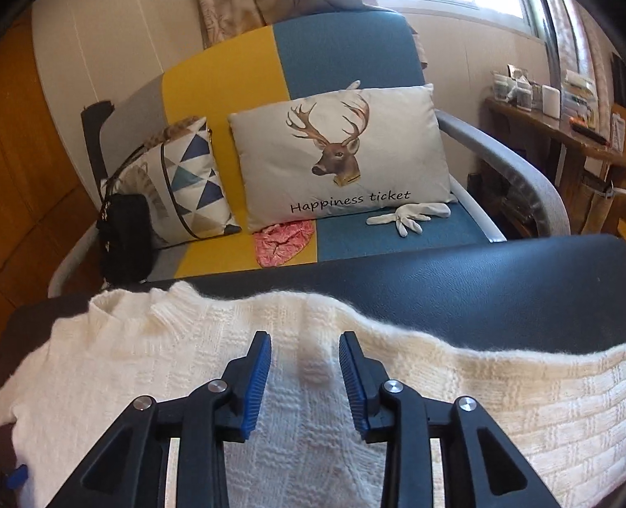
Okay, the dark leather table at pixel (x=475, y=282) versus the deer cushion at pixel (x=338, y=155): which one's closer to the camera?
The dark leather table.

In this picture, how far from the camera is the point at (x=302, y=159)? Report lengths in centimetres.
53.2 centimetres.

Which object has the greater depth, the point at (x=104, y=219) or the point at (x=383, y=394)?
The point at (x=104, y=219).

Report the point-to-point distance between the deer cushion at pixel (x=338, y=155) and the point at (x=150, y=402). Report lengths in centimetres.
53.9 centimetres.

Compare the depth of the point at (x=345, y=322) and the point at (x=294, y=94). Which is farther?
The point at (x=294, y=94).

